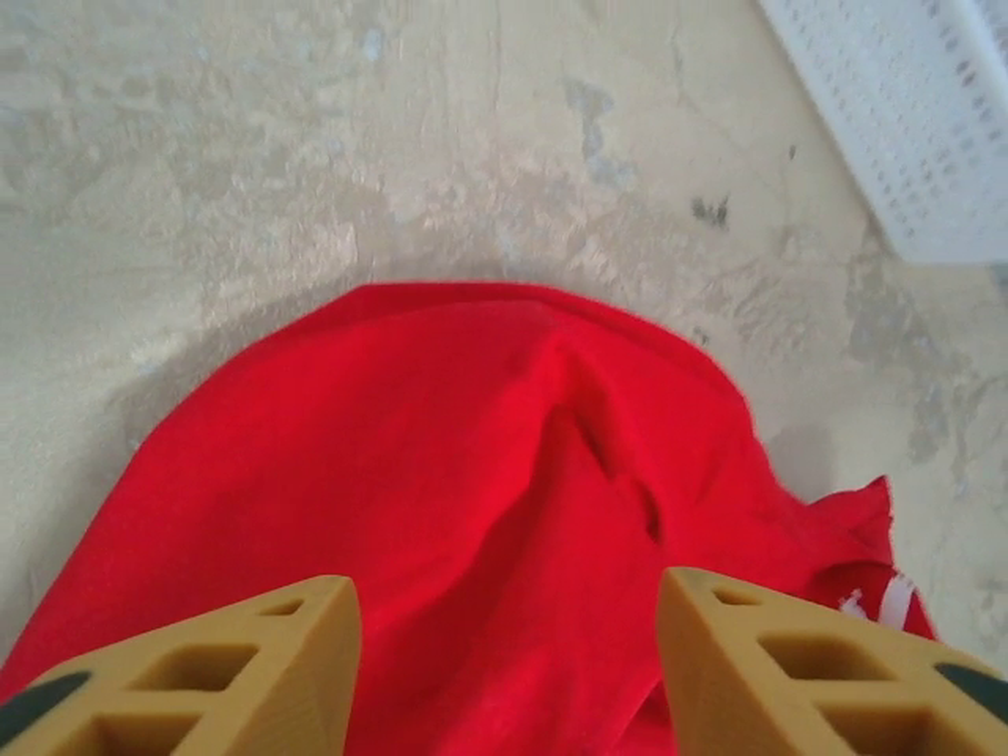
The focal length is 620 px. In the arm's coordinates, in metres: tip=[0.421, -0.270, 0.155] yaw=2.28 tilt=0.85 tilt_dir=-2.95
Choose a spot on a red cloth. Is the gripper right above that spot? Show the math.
Red cloth: pixel (495, 452)
Where the gripper would land: (318, 563)
Gap right in the picture: about 0.058 m
Gap up in the picture: about 0.038 m
Picture right, in the arm's axes = (cos(yaw), sin(yaw)) = (cos(2.28), sin(2.28)) = (-0.651, 0.759)
Picture up, in the arm's axes = (-sin(yaw), cos(yaw)) = (-0.759, -0.651)
Move = gap right * picture right + gap up * picture up = 0.058 * (-0.651, 0.759) + 0.038 * (-0.759, -0.651) = (-0.067, 0.019) m
New position = tip + move = (0.421, -0.270) + (-0.067, 0.019) = (0.354, -0.251) m
Length of the move = sqrt((-0.067)^2 + 0.019^2) = 0.070 m
Lined up (within 0.02 m)? 0.070 >= 0.02, so no
